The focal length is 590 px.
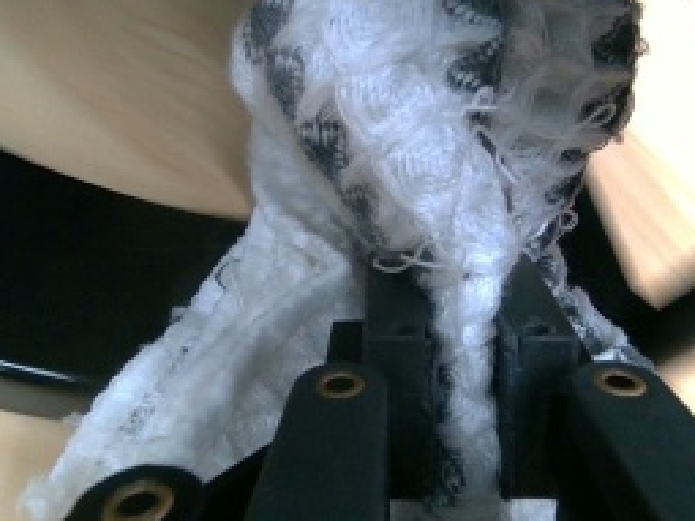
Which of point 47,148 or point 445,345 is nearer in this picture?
point 445,345

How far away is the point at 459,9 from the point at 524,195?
29mm

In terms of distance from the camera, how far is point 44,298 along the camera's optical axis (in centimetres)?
10.8

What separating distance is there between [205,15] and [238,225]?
0.235 ft

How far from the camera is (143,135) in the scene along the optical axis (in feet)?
0.447

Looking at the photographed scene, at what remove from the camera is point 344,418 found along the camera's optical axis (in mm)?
62

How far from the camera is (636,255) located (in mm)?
173

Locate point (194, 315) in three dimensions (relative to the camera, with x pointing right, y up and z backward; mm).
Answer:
(-23, -8, -93)

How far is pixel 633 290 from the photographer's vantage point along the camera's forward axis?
6.43 inches

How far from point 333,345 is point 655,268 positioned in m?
0.131

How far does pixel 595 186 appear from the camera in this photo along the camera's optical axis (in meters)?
0.185

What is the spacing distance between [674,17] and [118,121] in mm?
286

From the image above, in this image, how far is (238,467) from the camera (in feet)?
0.214

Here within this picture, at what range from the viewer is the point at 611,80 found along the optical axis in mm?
84

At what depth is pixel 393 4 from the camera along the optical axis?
7.9 centimetres

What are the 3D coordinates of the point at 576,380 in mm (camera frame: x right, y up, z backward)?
(26, -14, -66)

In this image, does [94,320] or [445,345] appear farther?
[94,320]

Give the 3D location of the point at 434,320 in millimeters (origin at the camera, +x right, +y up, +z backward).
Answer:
(12, -8, -80)

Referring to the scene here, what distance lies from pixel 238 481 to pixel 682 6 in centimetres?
34.9
